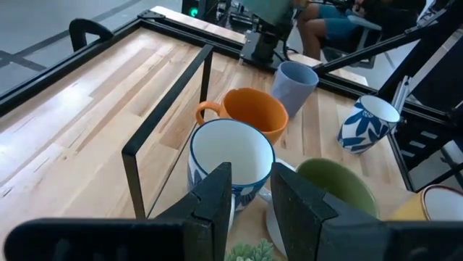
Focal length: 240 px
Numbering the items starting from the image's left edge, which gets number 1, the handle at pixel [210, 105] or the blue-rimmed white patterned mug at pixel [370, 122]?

the handle

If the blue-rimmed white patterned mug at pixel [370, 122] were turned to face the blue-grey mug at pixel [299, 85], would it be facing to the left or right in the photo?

left

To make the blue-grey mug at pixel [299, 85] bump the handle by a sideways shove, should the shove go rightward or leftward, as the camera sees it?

leftward

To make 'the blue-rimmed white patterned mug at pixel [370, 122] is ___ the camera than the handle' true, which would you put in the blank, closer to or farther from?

farther from

